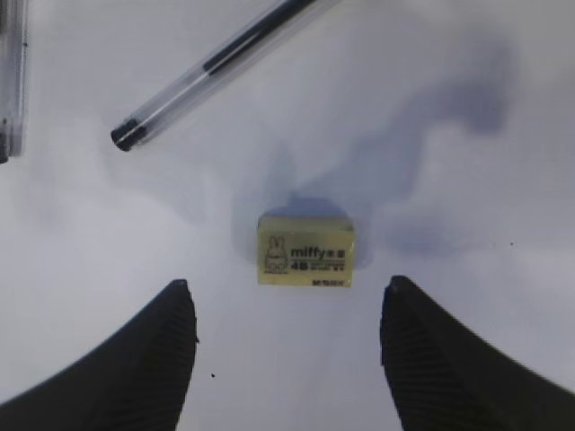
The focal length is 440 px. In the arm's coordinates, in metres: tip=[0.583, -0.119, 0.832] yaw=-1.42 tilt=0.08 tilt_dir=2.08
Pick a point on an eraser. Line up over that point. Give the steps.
Eraser: pixel (305, 252)
Going straight down, the gripper lands at: (289, 243)
Offset right in the image: about 0.005 m
Offset up in the image: about -0.004 m
Image right, in the arm's axes = (cos(yaw), sin(yaw)) = (cos(-1.42), sin(-1.42)) = (0.150, -0.989)
Image up, in the arm's axes = (-sin(yaw), cos(yaw)) = (0.989, 0.150)
Move = offset right * image right + offset up * image up = 0.005 * (0.150, -0.989) + (-0.004) * (0.989, 0.150) = (-0.003, -0.006) m
New position = tip + move = (0.583, -0.119) + (-0.003, -0.006) = (0.580, -0.125) m
Distance to move = sqrt((-0.003)^2 + (-0.006)^2) = 0.007 m
Lined up already (within 0.02 m)? 0.007 < 0.02, so yes
